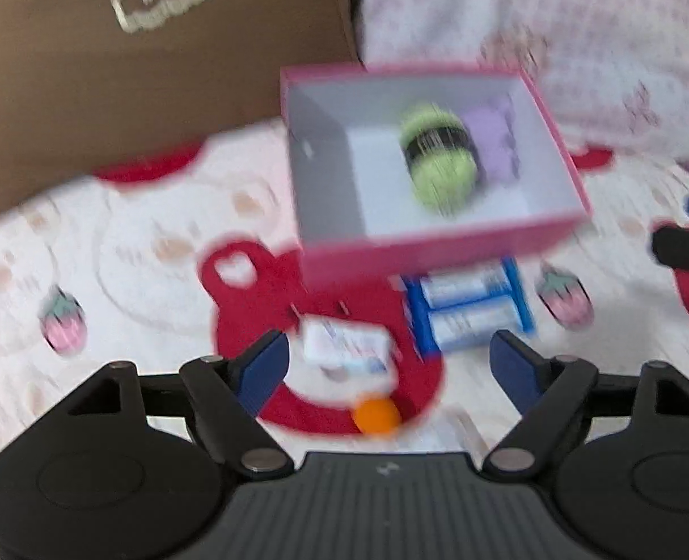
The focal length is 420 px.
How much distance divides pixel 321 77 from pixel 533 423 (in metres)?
0.42

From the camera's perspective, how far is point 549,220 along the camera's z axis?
14.56 inches

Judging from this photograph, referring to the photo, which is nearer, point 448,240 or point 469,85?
point 448,240

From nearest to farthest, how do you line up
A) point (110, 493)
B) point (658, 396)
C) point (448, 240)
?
point (110, 493) → point (658, 396) → point (448, 240)

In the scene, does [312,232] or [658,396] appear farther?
[312,232]

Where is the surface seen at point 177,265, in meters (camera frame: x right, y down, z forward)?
(-0.185, -0.013, 0.448)

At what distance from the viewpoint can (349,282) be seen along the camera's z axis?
43.0cm

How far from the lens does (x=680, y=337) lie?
42.9 centimetres

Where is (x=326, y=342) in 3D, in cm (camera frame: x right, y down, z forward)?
(-1.8, 6.0, 41.2)

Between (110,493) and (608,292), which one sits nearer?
(110,493)

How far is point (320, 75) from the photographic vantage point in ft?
1.36

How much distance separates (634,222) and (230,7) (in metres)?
0.59

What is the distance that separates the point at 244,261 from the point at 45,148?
1.007 feet

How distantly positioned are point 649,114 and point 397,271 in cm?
44.8

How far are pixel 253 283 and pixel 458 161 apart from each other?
25.3 cm

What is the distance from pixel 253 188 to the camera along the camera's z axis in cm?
49.3

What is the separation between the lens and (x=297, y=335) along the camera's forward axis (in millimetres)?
428

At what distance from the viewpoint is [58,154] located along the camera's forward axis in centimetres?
43.5

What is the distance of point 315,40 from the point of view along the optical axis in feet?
1.44

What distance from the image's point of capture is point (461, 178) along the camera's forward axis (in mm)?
430

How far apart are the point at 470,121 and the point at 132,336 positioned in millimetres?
475

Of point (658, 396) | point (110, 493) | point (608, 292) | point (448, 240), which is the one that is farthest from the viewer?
point (608, 292)

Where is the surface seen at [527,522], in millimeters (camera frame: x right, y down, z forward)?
(24, 34, 48)
